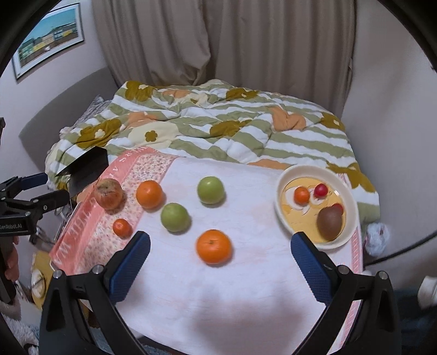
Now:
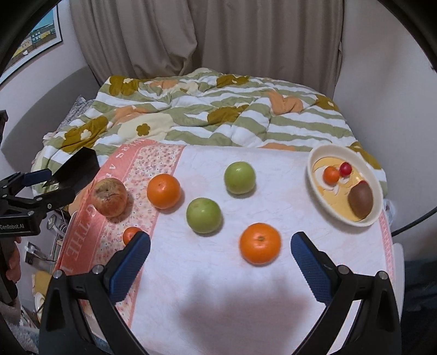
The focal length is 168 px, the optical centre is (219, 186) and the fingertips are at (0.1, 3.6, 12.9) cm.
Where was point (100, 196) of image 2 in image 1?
[100, 192]
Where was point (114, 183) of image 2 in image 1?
[112, 182]
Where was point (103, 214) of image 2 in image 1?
[102, 206]
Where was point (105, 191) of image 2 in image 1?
[105, 188]
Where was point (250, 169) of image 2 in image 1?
[219, 183]
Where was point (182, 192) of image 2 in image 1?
[164, 197]
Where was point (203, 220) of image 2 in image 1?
[171, 221]
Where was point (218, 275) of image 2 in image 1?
[177, 267]
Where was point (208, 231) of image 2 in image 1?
[175, 231]
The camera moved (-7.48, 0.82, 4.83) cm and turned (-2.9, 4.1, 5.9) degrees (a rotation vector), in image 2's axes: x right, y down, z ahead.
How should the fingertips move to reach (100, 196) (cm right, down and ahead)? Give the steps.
In image 1: (100, 192)
Lens distortion: too large to triangulate
Depth by eye ≈ 22.9 cm
Right of the camera ≈ -19.9 cm
Down from the camera ≈ 1.7 cm
Offset = (right, down, depth) − fingertips = (-19.9, 1.7, 22.9) − (0.1, 3.6, 12.9) = (-20.0, -1.9, 10.0) cm
Between the fingers? no
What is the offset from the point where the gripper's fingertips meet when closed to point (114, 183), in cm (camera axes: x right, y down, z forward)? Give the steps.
In image 1: (112, 182)
Lens distortion: too large to triangulate
Depth by eye ≈ 25.4 cm
Right of the camera ≈ -18.5 cm
Down from the camera ≈ -0.6 cm
Offset = (right, down, depth) − fingertips = (-18.5, -0.6, 25.4) − (0.1, 3.6, 12.9) = (-18.6, -4.2, 12.5) cm
Between the fingers? no
